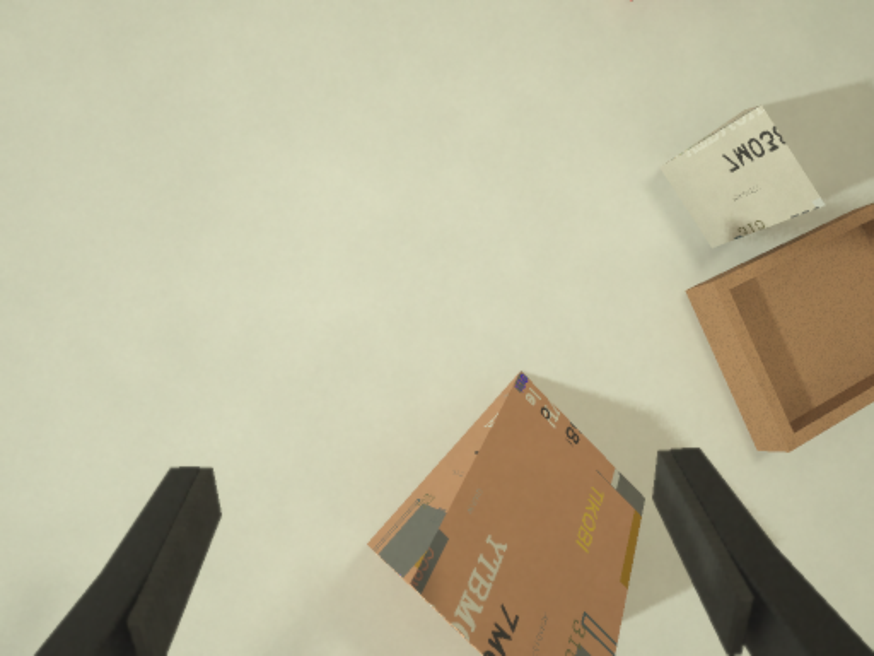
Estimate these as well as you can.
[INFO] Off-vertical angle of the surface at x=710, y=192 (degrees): 0 degrees
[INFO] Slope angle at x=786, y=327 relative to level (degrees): 0 degrees
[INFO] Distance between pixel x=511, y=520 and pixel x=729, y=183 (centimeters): 17.7 cm
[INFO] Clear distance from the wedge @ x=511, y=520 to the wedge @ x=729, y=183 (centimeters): 11.4 cm
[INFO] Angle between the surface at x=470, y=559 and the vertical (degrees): 52 degrees
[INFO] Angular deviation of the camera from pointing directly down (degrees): 17 degrees
